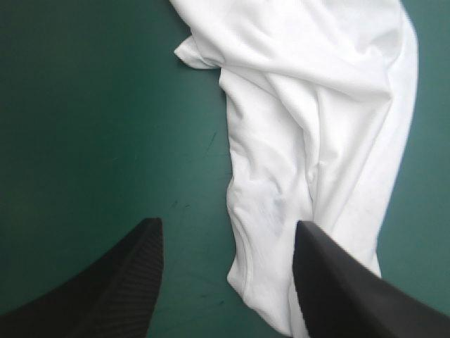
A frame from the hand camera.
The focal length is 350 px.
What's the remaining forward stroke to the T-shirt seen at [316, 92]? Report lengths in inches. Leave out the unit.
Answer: 10.4
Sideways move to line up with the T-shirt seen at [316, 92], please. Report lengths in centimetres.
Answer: right 9.5
